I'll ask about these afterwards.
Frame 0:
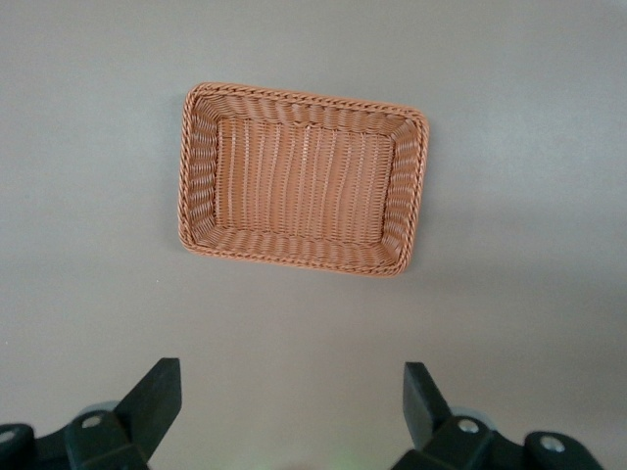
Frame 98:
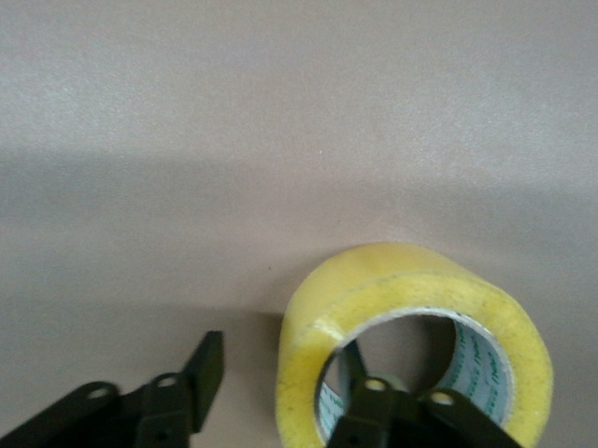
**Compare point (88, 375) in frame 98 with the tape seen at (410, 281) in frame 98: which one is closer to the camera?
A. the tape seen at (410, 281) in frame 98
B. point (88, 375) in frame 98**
A.

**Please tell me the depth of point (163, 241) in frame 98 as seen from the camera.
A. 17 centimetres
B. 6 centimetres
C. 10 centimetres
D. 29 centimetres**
A.

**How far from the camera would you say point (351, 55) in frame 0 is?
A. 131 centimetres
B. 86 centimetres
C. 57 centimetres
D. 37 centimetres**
C.

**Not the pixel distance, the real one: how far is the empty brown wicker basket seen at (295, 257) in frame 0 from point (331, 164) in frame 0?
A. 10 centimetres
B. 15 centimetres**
B.

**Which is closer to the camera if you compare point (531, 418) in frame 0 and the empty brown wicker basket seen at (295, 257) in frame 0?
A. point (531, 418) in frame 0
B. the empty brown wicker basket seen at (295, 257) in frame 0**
B.

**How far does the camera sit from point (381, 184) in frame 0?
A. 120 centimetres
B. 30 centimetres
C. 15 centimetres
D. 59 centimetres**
D.

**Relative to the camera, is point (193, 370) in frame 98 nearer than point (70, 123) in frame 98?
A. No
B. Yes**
B.

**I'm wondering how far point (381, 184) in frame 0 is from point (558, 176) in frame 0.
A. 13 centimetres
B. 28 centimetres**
B.

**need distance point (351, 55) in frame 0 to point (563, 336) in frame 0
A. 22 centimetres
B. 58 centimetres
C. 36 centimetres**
B.

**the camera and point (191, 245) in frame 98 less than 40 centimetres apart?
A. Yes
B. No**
A.

